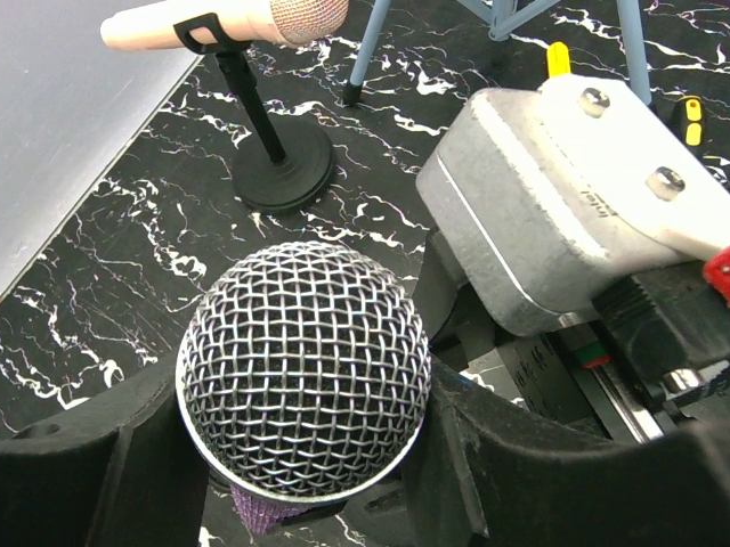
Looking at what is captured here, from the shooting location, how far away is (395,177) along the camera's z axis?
49.4 cm

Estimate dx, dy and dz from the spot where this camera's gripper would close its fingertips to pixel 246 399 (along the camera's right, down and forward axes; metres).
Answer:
(-0.003, 0.003, -0.062)

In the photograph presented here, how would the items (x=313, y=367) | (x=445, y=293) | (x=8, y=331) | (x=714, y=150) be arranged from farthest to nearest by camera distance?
(x=8, y=331)
(x=714, y=150)
(x=445, y=293)
(x=313, y=367)

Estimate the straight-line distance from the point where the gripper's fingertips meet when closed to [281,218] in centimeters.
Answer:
36.3

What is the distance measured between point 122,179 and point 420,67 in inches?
14.25

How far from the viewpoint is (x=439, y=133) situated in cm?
50.6

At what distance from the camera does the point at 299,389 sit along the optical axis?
8.3cm

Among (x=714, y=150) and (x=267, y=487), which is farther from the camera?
(x=714, y=150)

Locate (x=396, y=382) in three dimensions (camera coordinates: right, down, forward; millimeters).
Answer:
(5, 20, 90)

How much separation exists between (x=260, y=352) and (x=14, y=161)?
55.8 centimetres

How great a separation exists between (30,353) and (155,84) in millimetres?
350

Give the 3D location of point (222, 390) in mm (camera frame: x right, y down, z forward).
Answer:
(-26, 21, 88)

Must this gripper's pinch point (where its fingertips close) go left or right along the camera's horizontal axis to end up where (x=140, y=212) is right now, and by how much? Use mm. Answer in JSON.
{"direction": "left", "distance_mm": 233}

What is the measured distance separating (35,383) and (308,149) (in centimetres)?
36.8

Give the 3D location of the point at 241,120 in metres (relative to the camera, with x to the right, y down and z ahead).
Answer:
(-0.143, -0.177, 0.559)

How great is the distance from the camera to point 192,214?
20.36 inches

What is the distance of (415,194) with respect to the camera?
48.4 centimetres

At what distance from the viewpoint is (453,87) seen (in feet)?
1.72

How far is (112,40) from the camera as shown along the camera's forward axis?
1.266 ft

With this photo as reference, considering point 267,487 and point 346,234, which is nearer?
point 267,487

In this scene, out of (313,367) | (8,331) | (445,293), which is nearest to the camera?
(313,367)

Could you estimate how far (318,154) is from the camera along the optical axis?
49.9cm

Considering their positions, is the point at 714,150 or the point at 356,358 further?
the point at 714,150

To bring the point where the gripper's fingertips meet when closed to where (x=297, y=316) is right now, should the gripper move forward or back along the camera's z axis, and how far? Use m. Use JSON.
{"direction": "back", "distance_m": 0.061}

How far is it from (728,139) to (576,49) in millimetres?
162

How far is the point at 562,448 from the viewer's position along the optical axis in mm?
34
